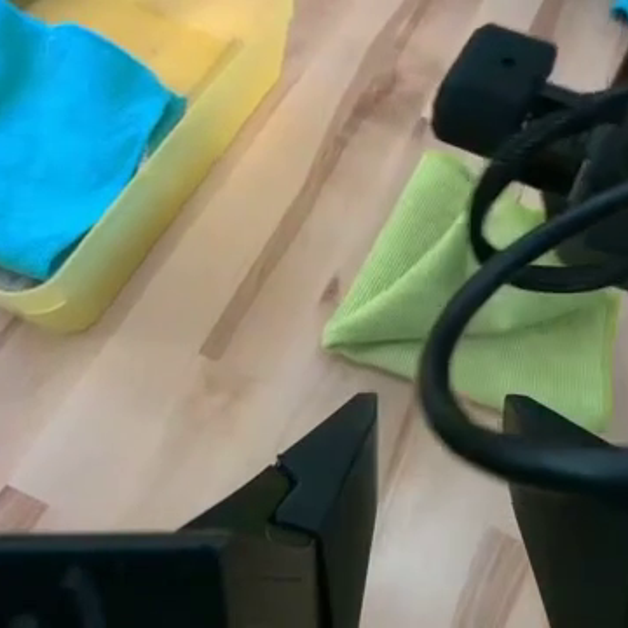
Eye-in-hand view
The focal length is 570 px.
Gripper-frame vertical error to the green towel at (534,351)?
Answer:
down: 3.1 inches
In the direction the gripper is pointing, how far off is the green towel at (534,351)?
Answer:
8.4 inches
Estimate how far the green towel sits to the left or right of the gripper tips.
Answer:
right: 3.0 inches
